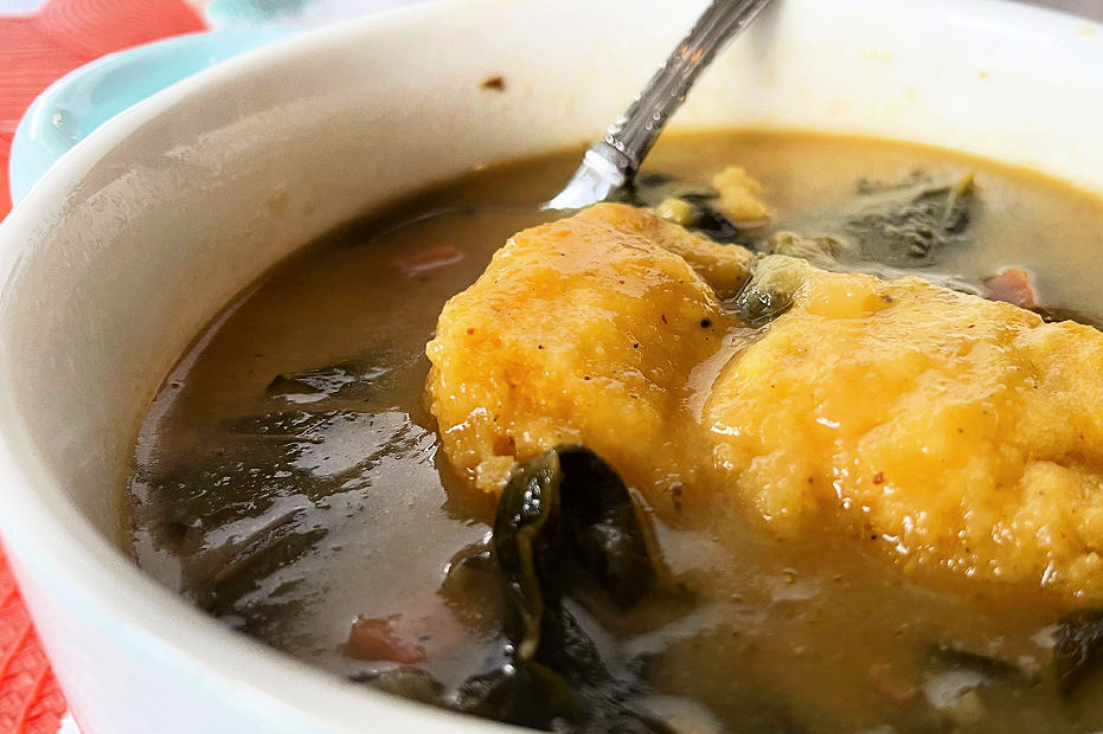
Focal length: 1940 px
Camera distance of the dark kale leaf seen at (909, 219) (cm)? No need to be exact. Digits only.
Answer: 23
